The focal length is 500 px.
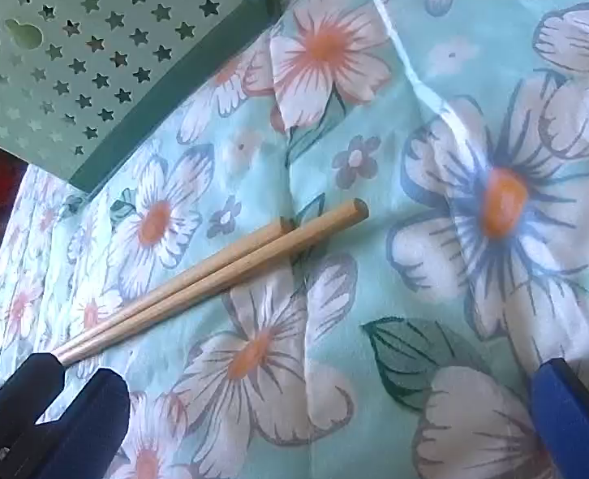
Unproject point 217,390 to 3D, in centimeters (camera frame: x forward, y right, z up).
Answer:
(15.0, -2.5, -4.7)

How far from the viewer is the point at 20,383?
14.6cm

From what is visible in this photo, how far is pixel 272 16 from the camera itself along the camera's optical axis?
0.24 metres

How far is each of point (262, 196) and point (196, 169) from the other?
0.04 metres

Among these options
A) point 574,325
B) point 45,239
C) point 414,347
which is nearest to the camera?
point 574,325

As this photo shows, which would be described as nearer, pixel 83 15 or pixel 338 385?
pixel 338 385

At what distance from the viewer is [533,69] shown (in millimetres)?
129

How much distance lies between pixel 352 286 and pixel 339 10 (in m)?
0.12

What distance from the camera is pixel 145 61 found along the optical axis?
9.85 inches

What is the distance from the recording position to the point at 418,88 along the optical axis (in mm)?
154

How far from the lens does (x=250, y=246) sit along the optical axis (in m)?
0.17

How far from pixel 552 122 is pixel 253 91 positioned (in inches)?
4.73

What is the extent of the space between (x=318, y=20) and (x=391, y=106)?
0.210 feet

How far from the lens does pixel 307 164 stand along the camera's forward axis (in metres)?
0.17

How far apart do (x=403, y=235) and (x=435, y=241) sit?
10 millimetres

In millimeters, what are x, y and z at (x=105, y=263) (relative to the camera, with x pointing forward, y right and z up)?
(237, -95, -12)

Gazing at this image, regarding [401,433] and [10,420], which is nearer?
[401,433]

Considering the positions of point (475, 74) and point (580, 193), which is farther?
point (475, 74)

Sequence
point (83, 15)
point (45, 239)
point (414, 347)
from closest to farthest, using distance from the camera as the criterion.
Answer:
point (414, 347)
point (83, 15)
point (45, 239)

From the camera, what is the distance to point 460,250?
12.2 cm

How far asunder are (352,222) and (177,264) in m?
0.08

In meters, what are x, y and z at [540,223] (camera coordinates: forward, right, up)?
(0.112, 0.060, 0.004)

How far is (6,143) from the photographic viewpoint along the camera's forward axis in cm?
28.0
